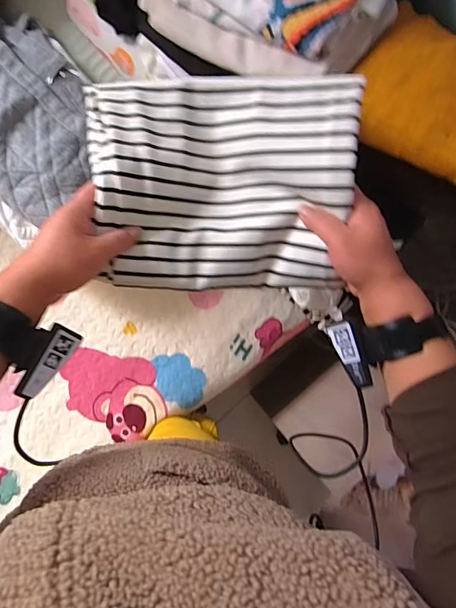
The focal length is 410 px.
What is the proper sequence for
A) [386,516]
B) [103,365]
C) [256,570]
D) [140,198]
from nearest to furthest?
[256,570], [140,198], [386,516], [103,365]

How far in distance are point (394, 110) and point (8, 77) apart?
1.942 ft

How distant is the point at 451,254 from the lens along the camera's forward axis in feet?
2.826

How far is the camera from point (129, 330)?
87.0cm

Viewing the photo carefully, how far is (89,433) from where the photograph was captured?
0.857m

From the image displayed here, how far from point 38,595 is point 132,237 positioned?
0.305 m

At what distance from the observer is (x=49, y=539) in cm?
21.6

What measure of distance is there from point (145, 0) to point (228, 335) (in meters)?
0.595

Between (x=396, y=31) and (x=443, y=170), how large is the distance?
198mm

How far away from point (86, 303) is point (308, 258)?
58.2 cm

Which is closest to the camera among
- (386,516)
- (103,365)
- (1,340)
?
(1,340)

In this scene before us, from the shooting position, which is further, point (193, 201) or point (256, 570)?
point (193, 201)

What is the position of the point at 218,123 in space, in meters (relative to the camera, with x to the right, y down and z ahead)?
(-0.010, -0.189, 0.432)

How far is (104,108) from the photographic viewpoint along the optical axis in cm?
41.8

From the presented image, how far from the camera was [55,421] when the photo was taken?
0.853 metres

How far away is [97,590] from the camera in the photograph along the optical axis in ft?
0.633

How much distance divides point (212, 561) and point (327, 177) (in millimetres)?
325

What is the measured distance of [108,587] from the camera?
196 mm

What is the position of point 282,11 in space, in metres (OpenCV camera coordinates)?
(0.065, -0.346, 0.489)

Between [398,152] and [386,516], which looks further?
[386,516]

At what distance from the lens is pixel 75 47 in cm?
78.5

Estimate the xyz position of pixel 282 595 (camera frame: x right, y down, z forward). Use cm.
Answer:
(2.5, 13.2, 18.7)

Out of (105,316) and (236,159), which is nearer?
(236,159)
